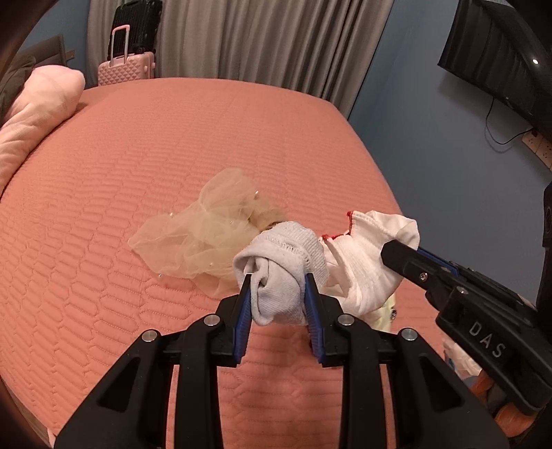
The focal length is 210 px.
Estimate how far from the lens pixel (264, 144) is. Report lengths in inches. 19.8
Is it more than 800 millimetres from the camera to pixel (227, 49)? Yep
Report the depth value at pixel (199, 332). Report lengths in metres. 0.068
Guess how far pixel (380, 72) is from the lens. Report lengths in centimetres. 114.4
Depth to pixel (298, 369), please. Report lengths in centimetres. 20.8
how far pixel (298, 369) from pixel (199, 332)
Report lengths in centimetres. 19.8
